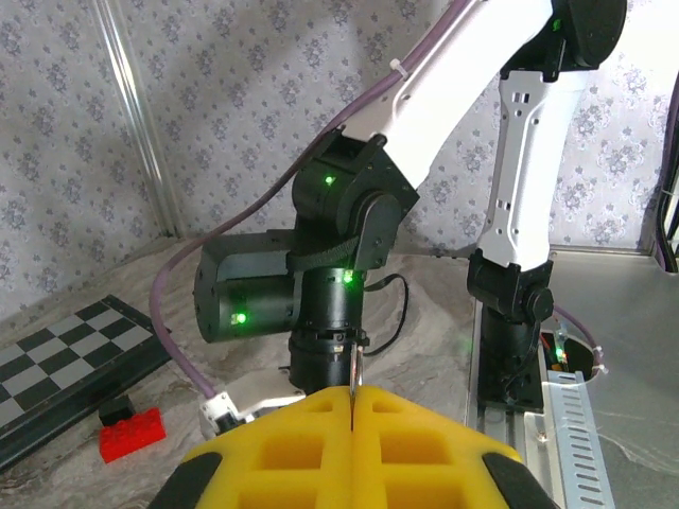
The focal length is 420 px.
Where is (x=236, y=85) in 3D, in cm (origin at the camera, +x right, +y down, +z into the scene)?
(-21.6, -33.7, 82.2)

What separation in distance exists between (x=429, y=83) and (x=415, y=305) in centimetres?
41.4

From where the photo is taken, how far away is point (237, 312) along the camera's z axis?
0.867 ft

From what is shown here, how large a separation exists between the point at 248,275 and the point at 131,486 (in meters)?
0.306

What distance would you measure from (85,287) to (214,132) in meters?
0.403

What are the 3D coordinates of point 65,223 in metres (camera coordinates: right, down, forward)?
(-0.527, -0.061, 0.777)

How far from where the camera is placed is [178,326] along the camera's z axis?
0.649 meters

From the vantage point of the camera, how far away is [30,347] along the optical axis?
0.566 meters

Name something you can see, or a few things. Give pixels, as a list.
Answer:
- keyring (352, 373)

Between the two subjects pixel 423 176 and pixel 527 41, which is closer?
pixel 423 176

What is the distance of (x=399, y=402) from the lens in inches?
3.18

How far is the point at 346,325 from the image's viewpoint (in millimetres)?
305

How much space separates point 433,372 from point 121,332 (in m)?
0.430

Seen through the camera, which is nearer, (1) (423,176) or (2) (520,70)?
(1) (423,176)

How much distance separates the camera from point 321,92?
2.559 ft

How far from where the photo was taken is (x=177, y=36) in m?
0.808

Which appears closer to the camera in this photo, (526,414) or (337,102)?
(526,414)

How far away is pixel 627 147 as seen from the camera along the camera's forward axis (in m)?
0.670
